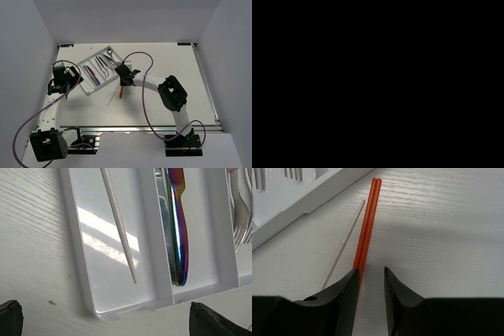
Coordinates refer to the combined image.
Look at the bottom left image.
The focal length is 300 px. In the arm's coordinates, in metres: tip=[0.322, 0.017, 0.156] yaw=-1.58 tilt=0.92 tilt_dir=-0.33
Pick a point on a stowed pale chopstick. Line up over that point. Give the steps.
Stowed pale chopstick: pixel (112, 202)
Where the gripper would land: (52, 288)
Offset right in the image ≈ 0.057 m
Offset up in the image ≈ 0.084 m
Image right, in the arm's axes = (cos(yaw), sin(yaw)) = (cos(-1.58), sin(-1.58)) = (-0.009, -1.000)
Image up, in the arm's axes = (-sin(yaw), cos(yaw)) = (1.000, -0.009)
Move = offset right × image right + offset up × image up = 0.057 × (-0.009, -1.000) + 0.084 × (1.000, -0.009) = (0.083, -0.058) m
New position = tip + move = (0.322, 0.017) + (0.083, -0.058) = (0.405, -0.041) m
Distance to move = √(0.083² + (-0.058)²) = 0.101 m
Lined up before moving (within 0.02 m)? 0.101 ≥ 0.02, so no
